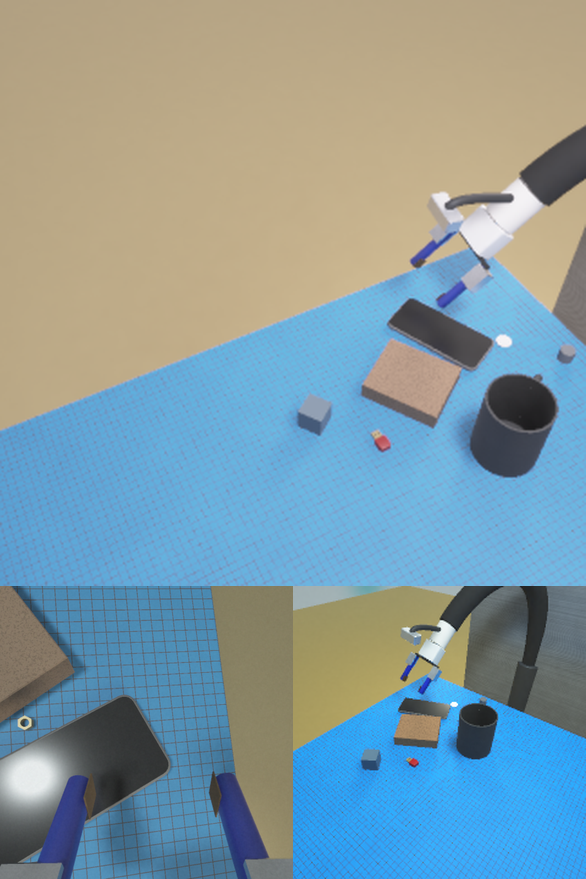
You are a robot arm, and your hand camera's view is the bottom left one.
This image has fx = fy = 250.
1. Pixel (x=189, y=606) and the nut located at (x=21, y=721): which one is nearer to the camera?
Going with the nut located at (x=21, y=721).
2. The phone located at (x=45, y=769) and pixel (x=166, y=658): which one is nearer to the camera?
Going with the phone located at (x=45, y=769).
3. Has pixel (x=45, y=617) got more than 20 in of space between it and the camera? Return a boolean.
False
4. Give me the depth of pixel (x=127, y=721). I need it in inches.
Somewhere near 7.7 in.
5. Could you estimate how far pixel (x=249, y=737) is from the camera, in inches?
Roughly 45.6 in.
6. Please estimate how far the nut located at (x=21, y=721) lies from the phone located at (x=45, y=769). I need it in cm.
I'd say 4.3 cm.
